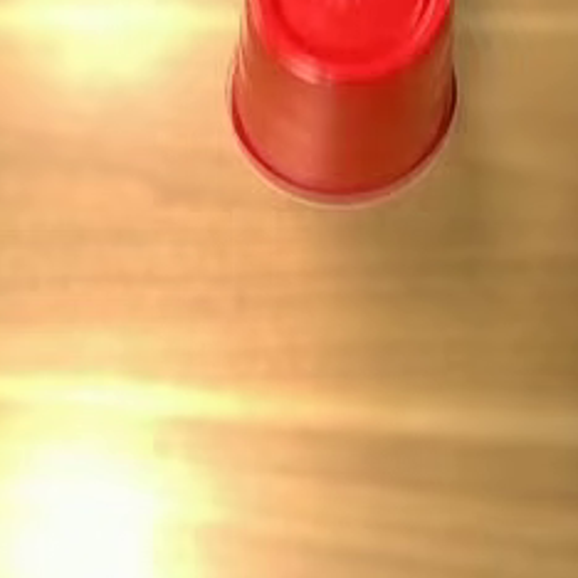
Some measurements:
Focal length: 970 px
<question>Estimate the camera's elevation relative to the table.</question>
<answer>~39.8 centimetres</answer>
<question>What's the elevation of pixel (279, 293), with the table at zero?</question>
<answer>~0.0 centimetres</answer>
